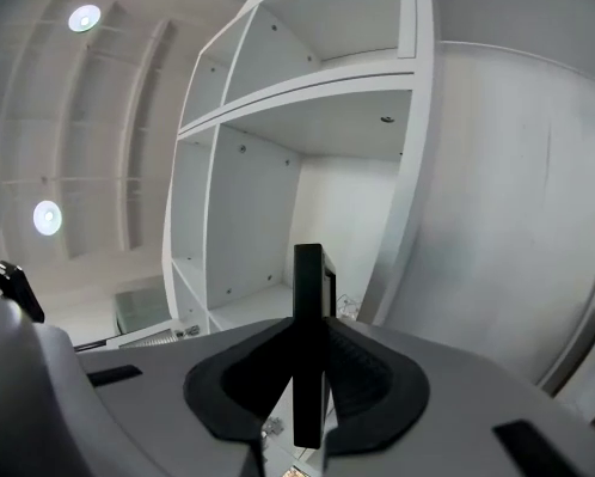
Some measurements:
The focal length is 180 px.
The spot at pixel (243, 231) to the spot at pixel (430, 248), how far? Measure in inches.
15.6
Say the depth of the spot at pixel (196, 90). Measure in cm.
43.5
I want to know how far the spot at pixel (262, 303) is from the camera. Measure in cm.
45.3
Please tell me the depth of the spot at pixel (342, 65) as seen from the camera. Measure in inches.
13.9
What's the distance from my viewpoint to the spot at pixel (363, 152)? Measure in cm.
31.9
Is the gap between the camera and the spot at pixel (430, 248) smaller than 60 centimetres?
yep
